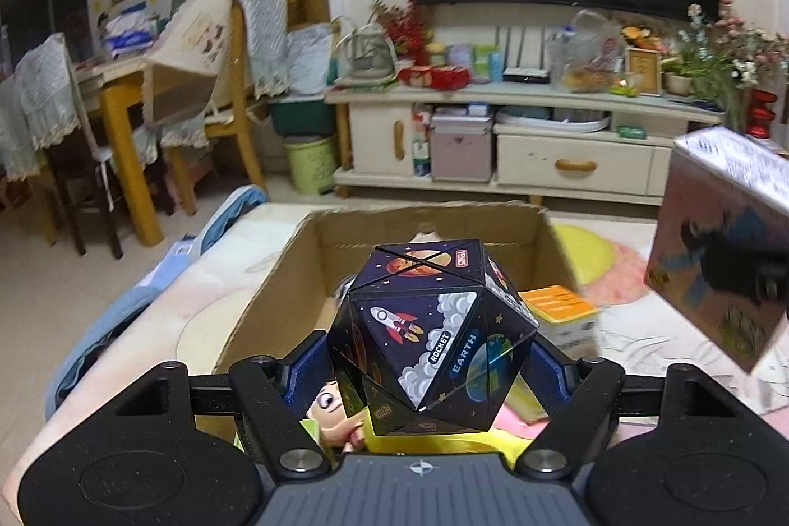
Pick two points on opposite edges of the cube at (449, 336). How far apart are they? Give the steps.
Real size ≈ 6.8 cm
Edge pixels: (328, 344), (536, 332)
Size in the image = √((536 - 328)² + (344 - 332)²) = 208 px
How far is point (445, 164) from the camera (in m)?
1.322
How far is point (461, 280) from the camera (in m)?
0.130
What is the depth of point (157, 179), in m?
1.402
